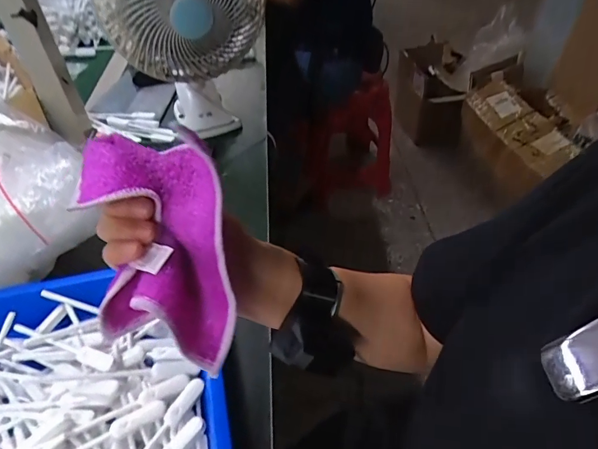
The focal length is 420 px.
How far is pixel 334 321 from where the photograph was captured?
33.9 cm

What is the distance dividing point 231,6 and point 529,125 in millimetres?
1328

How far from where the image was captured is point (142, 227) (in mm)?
281

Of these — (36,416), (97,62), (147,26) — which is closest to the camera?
(36,416)

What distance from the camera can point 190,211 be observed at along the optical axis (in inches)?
10.86

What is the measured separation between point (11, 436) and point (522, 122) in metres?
1.648

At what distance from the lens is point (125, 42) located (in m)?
0.537

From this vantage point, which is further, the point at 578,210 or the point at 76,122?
the point at 76,122

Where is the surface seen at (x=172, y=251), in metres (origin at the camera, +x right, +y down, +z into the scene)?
(-0.083, 0.017, 0.275)

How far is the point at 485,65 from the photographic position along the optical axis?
206.8 cm

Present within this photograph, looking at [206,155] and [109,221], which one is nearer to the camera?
[206,155]

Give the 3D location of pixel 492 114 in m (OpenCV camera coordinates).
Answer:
(0.759, -0.431, 1.659)

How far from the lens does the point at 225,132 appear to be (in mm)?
722

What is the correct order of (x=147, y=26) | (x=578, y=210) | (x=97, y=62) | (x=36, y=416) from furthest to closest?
1. (x=97, y=62)
2. (x=147, y=26)
3. (x=36, y=416)
4. (x=578, y=210)

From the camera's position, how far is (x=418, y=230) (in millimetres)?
1550

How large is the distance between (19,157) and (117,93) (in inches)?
13.23

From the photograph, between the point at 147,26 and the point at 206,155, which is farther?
the point at 147,26

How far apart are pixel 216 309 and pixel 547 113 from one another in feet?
5.494

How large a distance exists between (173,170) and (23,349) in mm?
263

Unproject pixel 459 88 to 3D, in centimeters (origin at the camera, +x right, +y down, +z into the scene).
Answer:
(78.4, -66.3, 206.7)

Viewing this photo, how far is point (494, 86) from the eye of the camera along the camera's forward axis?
1.761m

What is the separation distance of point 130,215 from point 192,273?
0.057 m

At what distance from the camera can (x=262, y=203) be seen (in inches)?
26.50
